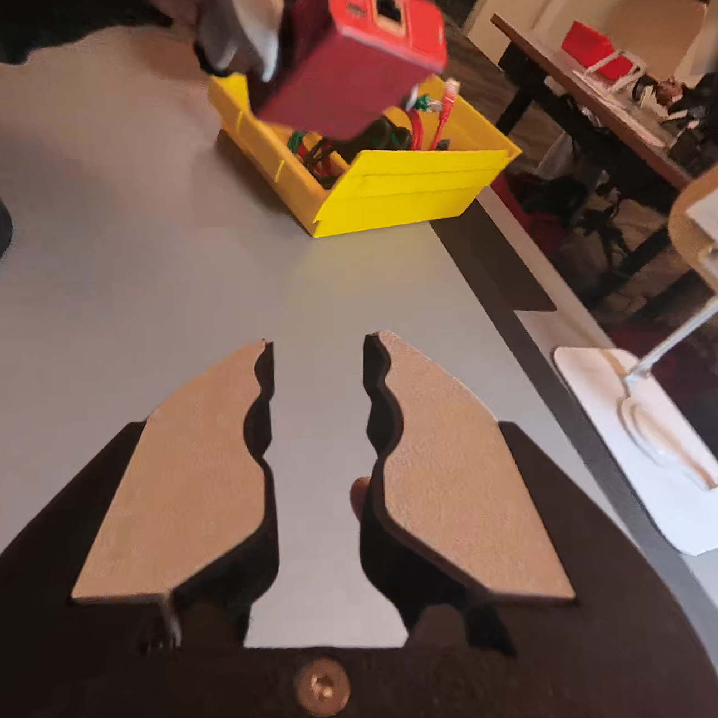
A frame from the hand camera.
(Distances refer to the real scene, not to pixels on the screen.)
- how far between the spot at (349, 516) and the spot at (0, 561)
- The straight-line distance between the spot at (349, 516) and the spot at (0, 561) is 23.7 centimetres.
- depth of the spot at (0, 561)
- The estimated depth of the spot at (0, 561) from the camera is 6.2 centimetres.
- Which sits further from the lens, the spot at (114, 244) or the spot at (505, 316)?
- Between the spot at (505, 316) and the spot at (114, 244), the greater distance from the camera belongs to the spot at (505, 316).
- How big is the depth gap between the spot at (560, 122) and the spot at (298, 444)?
- Seen from the camera, the spot at (560, 122) lies further off than the spot at (298, 444) by about 157.9 centimetres.
